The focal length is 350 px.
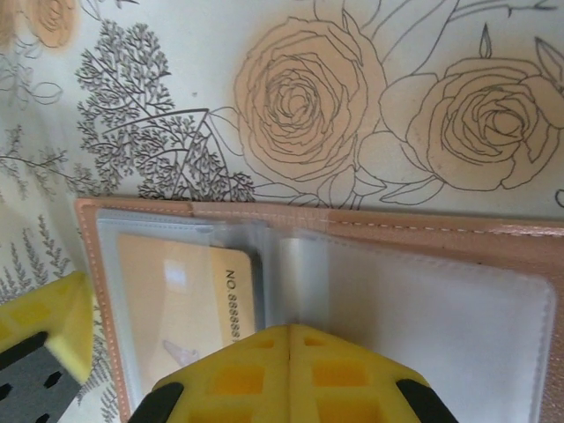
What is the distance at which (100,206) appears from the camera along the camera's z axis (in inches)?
5.19

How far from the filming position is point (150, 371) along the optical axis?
0.459 feet

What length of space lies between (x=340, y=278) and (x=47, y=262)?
0.486 ft

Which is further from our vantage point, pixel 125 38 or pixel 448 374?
pixel 125 38

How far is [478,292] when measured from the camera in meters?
0.074

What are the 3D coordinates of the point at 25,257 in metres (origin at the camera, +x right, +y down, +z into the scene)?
(-0.132, 0.024, 0.173)

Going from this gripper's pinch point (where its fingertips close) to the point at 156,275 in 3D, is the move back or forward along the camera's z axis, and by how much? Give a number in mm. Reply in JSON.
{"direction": "forward", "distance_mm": 29}

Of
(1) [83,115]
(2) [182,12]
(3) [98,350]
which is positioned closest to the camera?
(2) [182,12]

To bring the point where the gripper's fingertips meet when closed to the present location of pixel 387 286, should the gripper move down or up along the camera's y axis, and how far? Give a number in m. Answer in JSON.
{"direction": "up", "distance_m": 0.017}

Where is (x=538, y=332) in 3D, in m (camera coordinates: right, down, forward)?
(0.053, 0.025, 0.070)

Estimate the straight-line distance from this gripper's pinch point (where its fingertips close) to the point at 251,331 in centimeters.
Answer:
1.7

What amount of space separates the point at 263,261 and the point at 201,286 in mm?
27

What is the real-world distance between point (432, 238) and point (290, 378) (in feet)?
0.140

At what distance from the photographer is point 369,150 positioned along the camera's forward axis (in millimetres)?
80

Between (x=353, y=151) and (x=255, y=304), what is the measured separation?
53 millimetres

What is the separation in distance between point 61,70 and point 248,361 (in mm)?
126

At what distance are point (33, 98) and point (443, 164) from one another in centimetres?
15.7

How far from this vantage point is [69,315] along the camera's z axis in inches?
4.84

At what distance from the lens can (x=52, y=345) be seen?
11.3cm

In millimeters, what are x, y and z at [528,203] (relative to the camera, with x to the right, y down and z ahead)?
(48, -2, 67)

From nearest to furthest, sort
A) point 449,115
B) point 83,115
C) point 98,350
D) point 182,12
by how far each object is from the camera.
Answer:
point 449,115 < point 182,12 < point 83,115 < point 98,350

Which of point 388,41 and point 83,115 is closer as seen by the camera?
point 388,41

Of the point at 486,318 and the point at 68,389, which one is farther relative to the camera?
the point at 68,389

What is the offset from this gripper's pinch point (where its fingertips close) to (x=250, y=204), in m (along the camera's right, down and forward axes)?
(-0.011, -0.038, 0.005)

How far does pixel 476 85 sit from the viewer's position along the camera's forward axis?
67 millimetres

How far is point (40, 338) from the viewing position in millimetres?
111

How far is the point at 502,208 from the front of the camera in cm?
6.9
